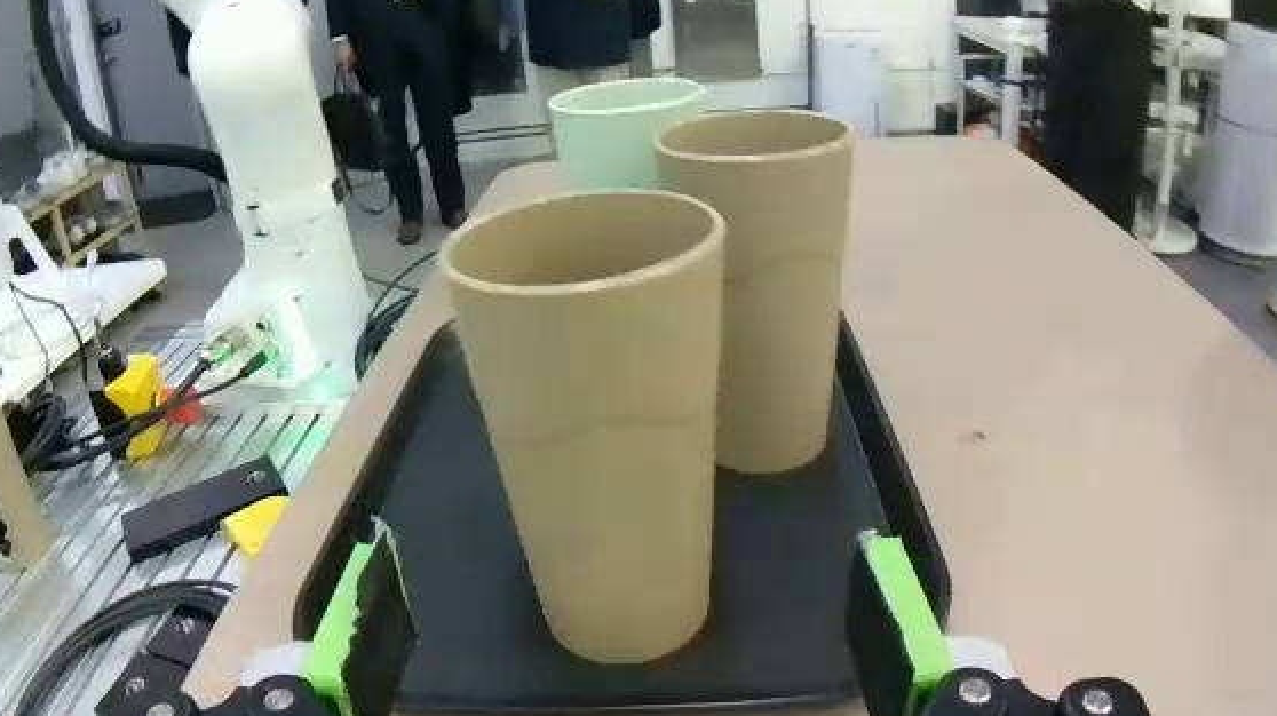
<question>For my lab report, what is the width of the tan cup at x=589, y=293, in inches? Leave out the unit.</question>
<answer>2.7</answer>
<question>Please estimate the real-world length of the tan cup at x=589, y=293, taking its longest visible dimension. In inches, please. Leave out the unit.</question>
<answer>6.6</answer>
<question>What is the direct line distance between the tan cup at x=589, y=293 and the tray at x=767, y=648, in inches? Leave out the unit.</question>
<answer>6.3</answer>
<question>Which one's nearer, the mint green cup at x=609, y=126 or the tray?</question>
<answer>tray</answer>
